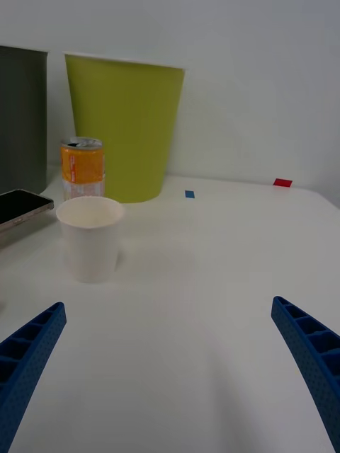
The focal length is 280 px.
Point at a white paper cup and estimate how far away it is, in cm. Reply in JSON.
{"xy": [91, 233], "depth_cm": 27.6}
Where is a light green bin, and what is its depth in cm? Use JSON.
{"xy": [134, 115], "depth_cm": 42.5}
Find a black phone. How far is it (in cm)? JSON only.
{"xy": [17, 207], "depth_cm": 36.9}
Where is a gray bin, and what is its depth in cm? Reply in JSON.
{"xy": [23, 79], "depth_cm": 38.9}
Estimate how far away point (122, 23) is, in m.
0.51
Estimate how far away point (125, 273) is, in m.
0.34
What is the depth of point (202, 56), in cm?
54.2
